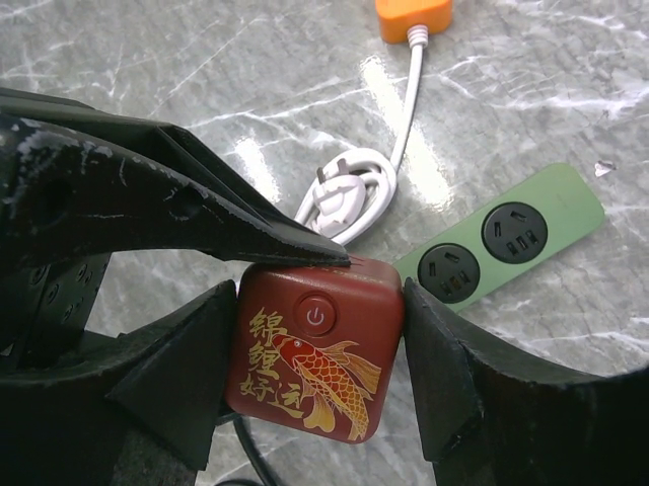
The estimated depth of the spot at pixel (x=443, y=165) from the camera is 27.4 centimetres.
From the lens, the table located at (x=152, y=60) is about 33.2 centimetres away.
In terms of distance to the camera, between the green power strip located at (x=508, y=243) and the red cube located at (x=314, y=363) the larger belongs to the green power strip.
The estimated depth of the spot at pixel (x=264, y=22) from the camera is 30.9 centimetres.
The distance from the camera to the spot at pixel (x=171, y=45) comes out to 32.8 centimetres.
